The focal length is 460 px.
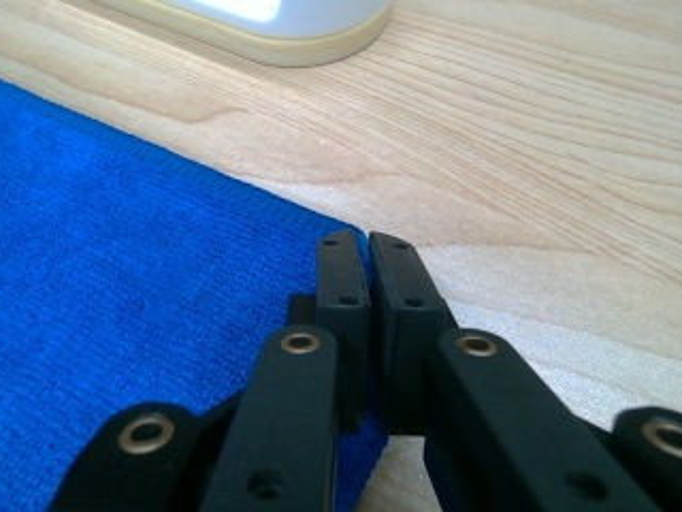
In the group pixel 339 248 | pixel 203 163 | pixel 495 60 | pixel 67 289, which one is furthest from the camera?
pixel 495 60

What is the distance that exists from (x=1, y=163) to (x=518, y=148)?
0.505 ft

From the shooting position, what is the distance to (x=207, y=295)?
11.4 cm

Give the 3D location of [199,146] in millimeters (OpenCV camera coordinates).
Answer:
(-43, -33, 138)

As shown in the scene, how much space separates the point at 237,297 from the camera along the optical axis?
0.358ft

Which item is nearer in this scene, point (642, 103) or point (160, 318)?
point (160, 318)

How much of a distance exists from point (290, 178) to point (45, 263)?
2.71 inches

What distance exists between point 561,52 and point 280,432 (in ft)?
0.533

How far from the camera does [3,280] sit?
0.378 ft

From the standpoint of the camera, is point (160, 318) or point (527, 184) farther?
point (527, 184)

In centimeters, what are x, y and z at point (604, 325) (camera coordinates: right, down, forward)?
(6.2, 1.6, 11.1)

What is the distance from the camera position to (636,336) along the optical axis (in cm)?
11.0

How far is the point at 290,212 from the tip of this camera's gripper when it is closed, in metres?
0.028

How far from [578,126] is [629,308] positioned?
60 millimetres

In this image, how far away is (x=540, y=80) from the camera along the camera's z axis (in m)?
0.154

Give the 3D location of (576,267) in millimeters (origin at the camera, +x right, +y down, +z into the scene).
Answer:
(59, 3, 119)

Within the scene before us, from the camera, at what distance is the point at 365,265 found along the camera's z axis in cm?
9.7

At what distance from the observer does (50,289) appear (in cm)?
11.4

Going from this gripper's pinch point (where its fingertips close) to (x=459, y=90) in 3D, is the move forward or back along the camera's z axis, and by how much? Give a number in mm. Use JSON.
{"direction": "forward", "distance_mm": 38}

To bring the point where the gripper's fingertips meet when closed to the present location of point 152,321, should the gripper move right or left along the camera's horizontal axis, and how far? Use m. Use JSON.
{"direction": "left", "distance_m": 0.050}

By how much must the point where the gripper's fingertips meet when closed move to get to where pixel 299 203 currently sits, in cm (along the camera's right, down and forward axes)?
(-1.6, -2.1, 1.5)

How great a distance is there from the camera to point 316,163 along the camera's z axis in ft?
0.443

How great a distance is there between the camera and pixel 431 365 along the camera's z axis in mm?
73

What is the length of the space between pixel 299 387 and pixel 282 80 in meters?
0.120

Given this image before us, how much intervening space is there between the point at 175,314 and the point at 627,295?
110 mm

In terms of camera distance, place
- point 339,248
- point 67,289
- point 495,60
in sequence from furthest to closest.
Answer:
point 495,60 → point 67,289 → point 339,248

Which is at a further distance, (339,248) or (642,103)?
(642,103)
